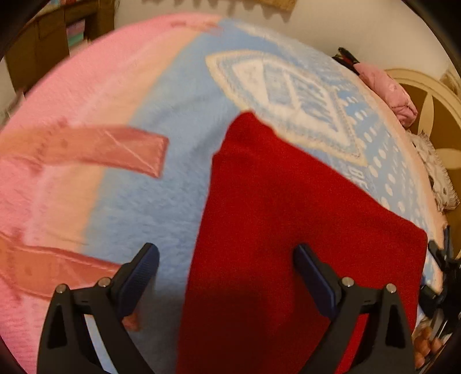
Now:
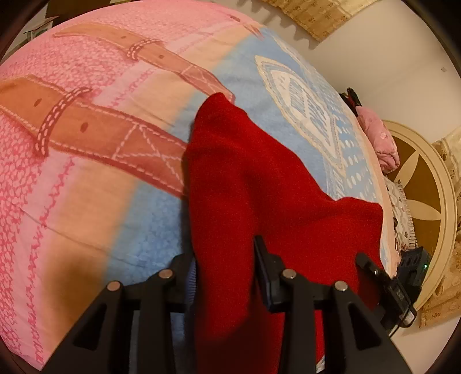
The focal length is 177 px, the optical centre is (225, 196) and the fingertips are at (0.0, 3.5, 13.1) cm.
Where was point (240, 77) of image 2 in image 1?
[179, 102]
